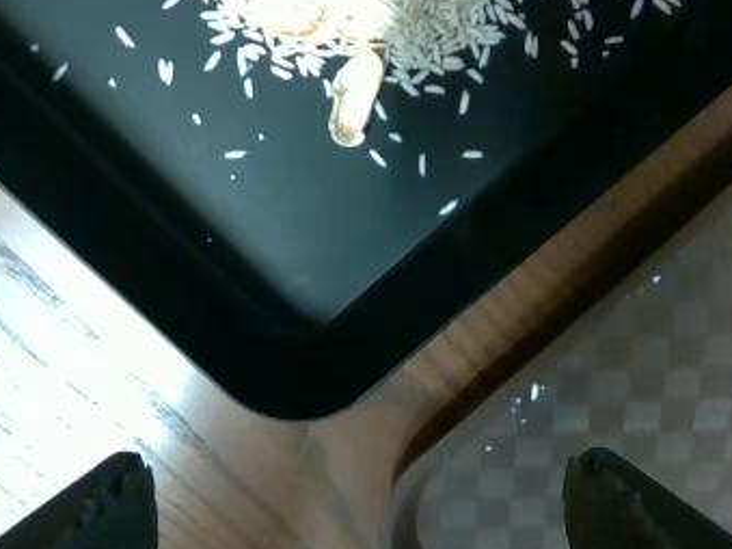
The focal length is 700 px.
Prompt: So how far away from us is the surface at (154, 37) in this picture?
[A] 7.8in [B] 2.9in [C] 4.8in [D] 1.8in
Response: [A]

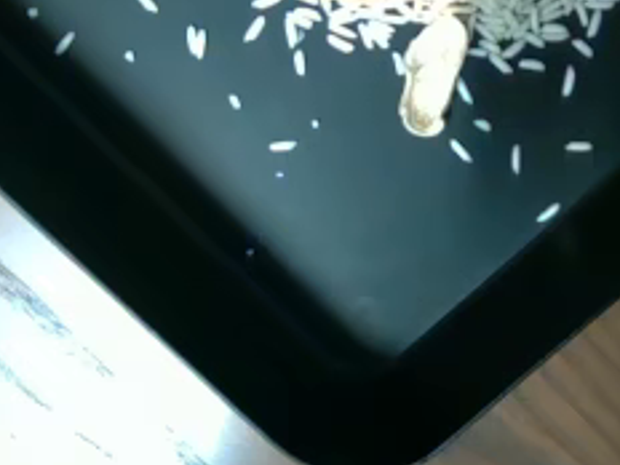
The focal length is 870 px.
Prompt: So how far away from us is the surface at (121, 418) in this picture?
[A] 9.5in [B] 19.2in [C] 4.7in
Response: [A]

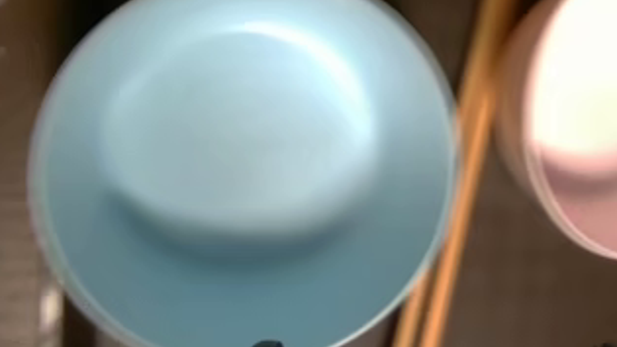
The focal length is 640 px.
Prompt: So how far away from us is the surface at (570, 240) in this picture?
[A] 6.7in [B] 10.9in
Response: [B]

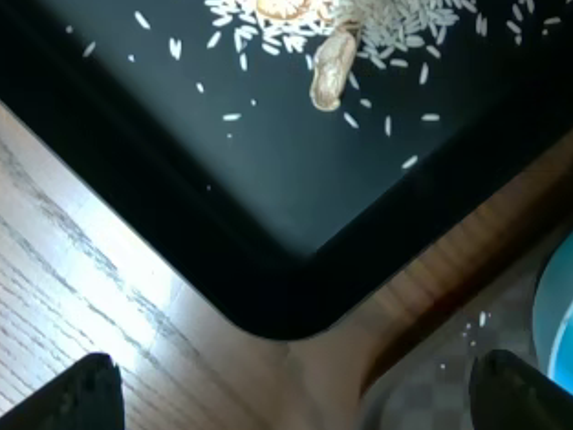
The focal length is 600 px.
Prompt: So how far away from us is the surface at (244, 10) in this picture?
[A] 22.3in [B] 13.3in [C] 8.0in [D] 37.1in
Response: [C]

